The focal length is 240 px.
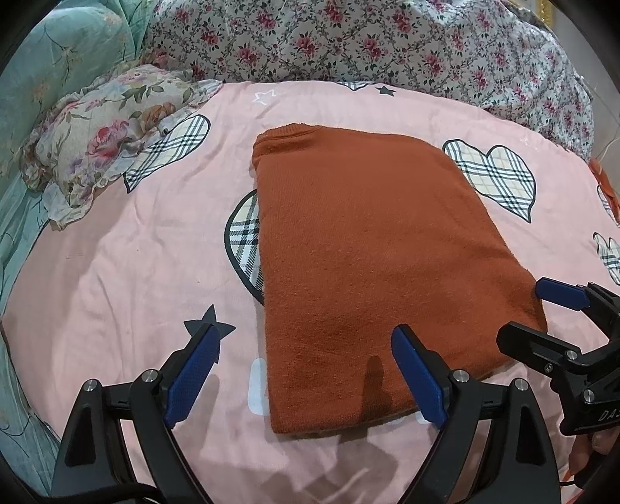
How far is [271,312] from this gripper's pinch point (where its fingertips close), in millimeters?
32

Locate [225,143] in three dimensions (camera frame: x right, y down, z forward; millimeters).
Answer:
(-127, -184, 333)

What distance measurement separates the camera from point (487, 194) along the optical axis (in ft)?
0.908

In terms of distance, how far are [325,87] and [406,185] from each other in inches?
13.85

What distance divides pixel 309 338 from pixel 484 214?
0.209 m

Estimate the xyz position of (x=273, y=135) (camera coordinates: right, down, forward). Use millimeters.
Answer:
(-42, -161, 281)

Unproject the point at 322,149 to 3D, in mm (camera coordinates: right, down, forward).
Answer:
(20, -131, 263)

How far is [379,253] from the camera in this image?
17.3cm

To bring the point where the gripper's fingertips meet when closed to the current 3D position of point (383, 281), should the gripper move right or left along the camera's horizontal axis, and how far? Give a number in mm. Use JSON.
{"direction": "right", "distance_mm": 55}

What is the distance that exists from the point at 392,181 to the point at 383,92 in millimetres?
338

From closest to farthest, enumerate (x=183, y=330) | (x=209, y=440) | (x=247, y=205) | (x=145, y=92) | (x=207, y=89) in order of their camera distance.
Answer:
1. (x=209, y=440)
2. (x=183, y=330)
3. (x=247, y=205)
4. (x=145, y=92)
5. (x=207, y=89)

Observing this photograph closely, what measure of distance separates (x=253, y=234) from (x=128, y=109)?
0.433 meters

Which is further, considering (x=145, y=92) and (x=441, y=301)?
(x=145, y=92)

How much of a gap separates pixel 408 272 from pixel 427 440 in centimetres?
13.2

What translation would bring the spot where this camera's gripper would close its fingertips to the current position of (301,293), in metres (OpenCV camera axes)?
(-0.002, -0.012, 0.029)

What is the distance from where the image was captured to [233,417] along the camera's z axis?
0.449 feet

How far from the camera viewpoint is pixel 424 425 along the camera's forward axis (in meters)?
0.128

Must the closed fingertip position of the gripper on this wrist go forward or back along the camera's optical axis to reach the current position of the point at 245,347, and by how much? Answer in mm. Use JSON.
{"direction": "forward", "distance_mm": 38}

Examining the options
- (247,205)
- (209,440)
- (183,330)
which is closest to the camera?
(209,440)

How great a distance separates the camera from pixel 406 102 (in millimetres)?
382

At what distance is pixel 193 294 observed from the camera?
0.637ft

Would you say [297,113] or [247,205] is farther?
[297,113]

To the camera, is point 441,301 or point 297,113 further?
point 297,113

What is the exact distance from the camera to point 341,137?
0.271 metres

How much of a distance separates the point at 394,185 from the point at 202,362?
21.6 cm

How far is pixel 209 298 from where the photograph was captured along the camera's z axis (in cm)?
19.3

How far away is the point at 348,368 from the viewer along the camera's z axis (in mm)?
132
